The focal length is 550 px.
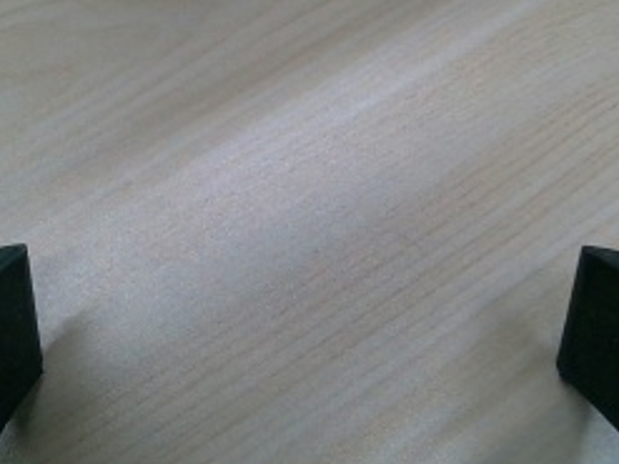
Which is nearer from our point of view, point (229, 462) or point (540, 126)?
point (229, 462)

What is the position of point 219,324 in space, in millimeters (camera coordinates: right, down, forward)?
(-18, 18, 104)

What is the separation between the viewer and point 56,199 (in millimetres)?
112

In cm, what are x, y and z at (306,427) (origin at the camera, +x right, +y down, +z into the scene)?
(-0.1, 3.5, 9.8)

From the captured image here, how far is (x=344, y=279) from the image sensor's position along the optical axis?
0.111 metres

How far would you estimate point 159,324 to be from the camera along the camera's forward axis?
0.338ft

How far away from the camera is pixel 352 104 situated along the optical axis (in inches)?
5.09

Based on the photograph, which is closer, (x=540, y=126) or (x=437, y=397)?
(x=437, y=397)

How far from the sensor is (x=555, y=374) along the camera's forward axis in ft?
0.351

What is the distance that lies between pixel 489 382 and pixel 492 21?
0.092 m

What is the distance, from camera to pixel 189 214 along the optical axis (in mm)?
113

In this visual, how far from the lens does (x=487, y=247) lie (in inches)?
4.60

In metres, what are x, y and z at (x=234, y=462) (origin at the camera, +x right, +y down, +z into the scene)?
(-0.013, 0.041, 0.094)

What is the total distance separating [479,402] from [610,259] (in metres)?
0.035

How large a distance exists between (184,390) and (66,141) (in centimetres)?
6.2

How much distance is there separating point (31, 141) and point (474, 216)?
0.099 meters

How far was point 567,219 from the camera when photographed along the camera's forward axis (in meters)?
0.121

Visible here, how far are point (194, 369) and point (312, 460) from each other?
2.7 centimetres

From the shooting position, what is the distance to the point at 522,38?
0.143 m

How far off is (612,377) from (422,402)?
0.031 meters

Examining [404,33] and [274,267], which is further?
[404,33]
